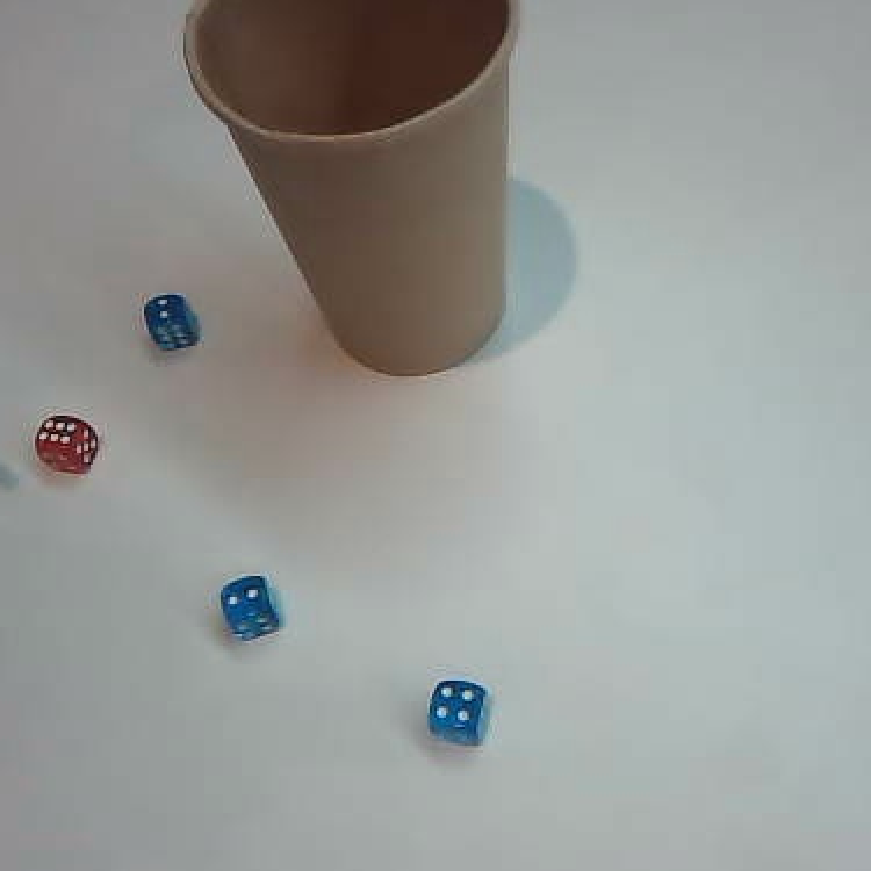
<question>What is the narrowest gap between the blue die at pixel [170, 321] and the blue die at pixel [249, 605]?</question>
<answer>8.8 centimeters.</answer>
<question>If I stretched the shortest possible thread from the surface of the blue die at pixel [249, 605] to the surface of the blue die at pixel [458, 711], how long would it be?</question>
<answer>4.5 centimeters.</answer>
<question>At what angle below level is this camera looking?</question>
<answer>55°.</answer>
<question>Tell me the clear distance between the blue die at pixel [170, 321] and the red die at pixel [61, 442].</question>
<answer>3.3 centimeters.</answer>
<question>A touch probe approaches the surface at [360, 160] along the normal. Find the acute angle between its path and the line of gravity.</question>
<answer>80°.</answer>
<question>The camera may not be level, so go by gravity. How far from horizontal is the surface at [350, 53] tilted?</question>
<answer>77°.</answer>
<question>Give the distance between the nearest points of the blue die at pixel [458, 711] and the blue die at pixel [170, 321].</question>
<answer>13.5 centimeters.</answer>
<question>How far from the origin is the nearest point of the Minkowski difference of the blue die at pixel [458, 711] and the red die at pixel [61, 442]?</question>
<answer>12.2 centimeters.</answer>
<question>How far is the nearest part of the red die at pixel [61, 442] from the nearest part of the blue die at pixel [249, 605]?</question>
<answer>6.5 centimeters.</answer>
